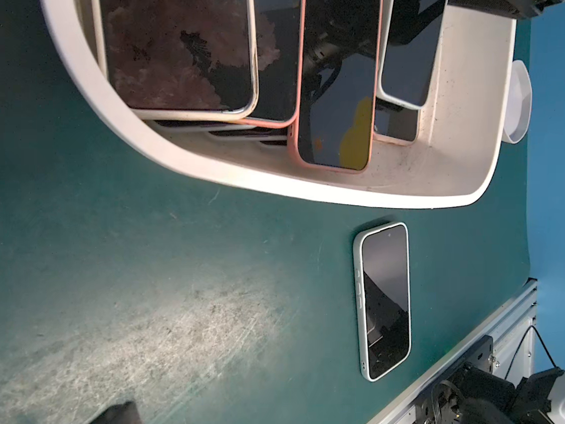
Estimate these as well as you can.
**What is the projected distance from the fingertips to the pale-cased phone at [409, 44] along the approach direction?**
Close to 10.1in.

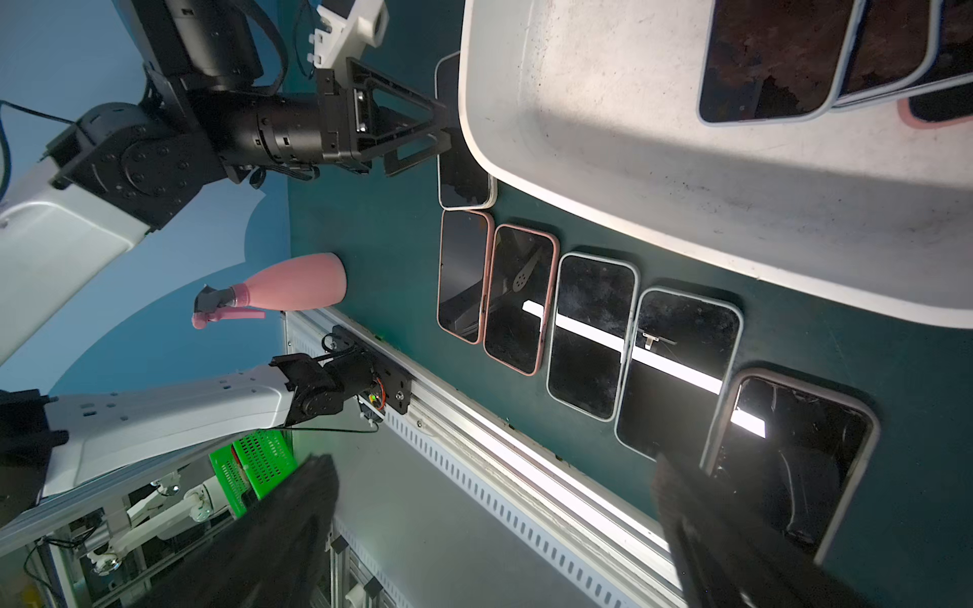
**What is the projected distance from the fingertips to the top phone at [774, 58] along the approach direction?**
Close to 7.6in.

